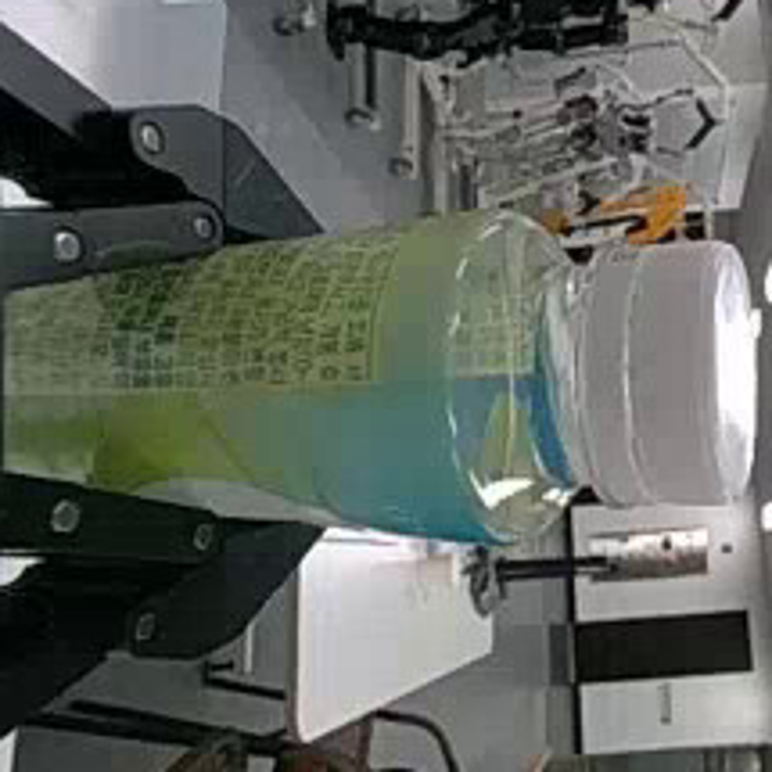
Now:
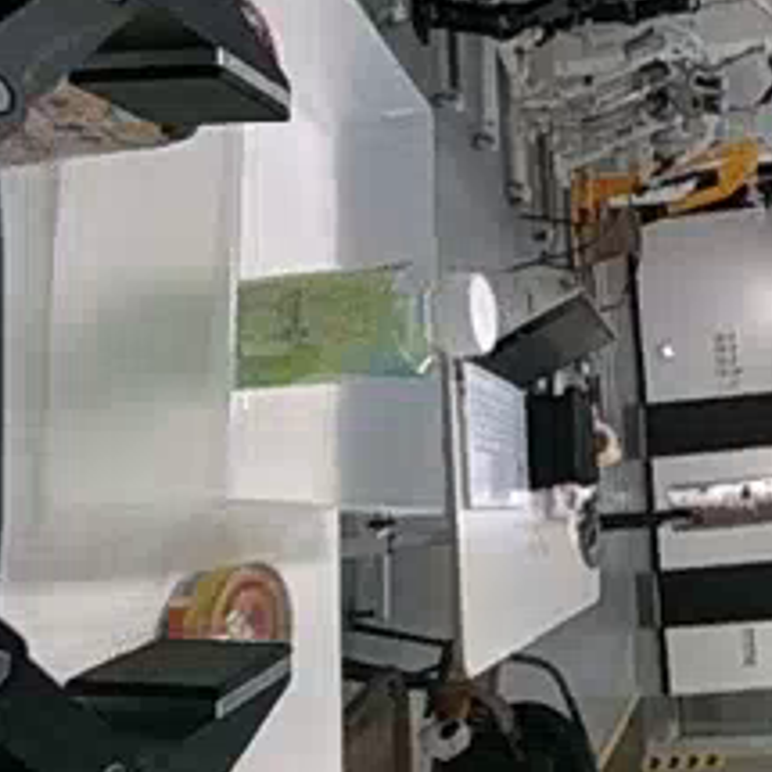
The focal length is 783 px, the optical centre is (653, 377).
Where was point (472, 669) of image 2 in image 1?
[311, 727]
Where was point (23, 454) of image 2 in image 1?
out of view
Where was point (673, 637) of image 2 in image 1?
[587, 693]
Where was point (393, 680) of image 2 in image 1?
[229, 744]
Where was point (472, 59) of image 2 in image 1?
[392, 79]
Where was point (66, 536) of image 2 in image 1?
out of view
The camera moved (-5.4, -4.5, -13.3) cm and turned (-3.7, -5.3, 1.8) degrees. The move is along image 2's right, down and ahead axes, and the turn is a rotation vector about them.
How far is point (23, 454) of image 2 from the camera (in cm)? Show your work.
Same point in image 1: out of view, so can't triangulate
Estimated depth: about 33.6 cm
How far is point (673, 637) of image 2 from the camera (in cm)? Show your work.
Same point in image 1: (587, 693)
Lens distortion: small
Without the rotation = (587, 693) rotated by (3.7, 5.3, -1.8) degrees = (669, 636)
Disparity in x = 669 - 673 = -4 px, too small to triangulate
Estimated depth: about 699.8 cm
